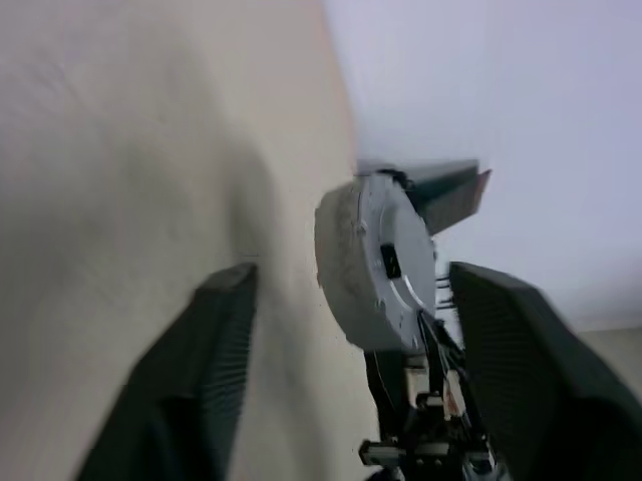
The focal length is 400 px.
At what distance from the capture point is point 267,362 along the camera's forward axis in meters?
0.24

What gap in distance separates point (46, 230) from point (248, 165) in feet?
0.53

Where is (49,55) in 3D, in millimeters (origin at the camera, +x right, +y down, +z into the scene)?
(-75, -52, 110)

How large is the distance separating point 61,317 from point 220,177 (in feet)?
0.42

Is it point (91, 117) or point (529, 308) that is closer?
point (529, 308)

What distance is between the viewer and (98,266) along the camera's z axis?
117mm

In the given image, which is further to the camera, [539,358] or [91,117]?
[91,117]

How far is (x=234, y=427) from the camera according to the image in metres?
0.07

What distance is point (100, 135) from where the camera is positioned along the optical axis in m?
0.13

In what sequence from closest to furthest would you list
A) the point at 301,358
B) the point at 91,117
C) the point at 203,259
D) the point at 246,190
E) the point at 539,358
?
the point at 539,358 → the point at 91,117 → the point at 203,259 → the point at 246,190 → the point at 301,358

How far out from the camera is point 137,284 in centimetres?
13.4

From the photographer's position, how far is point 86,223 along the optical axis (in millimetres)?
114

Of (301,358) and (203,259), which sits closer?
(203,259)

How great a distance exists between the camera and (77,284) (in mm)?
109

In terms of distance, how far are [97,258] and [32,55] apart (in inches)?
2.24

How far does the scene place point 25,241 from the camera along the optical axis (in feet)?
0.31

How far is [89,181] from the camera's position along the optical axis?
11.7 centimetres

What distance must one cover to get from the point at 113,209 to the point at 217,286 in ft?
0.21

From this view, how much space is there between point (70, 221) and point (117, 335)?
0.04 meters

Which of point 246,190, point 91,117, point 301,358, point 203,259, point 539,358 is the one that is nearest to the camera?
point 539,358

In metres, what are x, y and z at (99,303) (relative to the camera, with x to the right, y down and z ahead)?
(-0.064, 0.018, 0.116)

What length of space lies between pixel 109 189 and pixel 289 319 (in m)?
0.19

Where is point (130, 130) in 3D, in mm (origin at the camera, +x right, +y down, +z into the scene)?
(-67, -40, 141)
